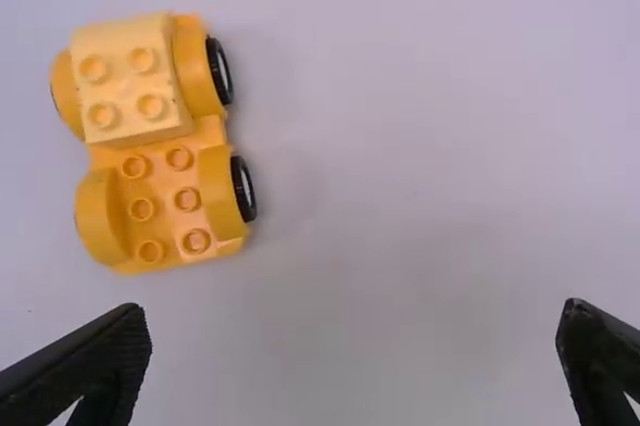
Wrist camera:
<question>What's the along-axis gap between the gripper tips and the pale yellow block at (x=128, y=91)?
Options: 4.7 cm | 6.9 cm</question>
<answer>6.9 cm</answer>
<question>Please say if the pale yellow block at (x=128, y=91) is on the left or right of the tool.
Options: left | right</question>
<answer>left</answer>
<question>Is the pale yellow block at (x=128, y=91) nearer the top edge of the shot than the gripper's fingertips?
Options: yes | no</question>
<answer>yes</answer>
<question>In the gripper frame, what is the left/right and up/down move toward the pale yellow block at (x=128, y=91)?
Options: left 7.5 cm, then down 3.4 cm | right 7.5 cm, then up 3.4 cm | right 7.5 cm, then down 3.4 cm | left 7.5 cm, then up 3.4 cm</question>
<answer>left 7.5 cm, then up 3.4 cm</answer>
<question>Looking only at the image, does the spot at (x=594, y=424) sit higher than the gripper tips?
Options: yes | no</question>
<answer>no</answer>
